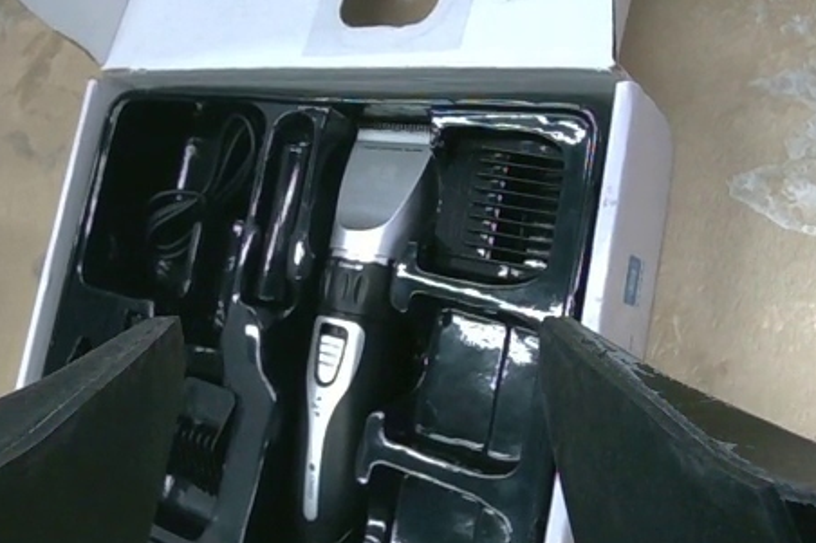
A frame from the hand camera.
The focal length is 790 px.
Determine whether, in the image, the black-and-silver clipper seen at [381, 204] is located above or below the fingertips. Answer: above
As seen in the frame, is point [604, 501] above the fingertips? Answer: no
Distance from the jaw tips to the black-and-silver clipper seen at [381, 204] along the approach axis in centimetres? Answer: around 12.3 cm
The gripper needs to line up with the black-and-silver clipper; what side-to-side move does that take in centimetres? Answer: 0.8 cm to the right
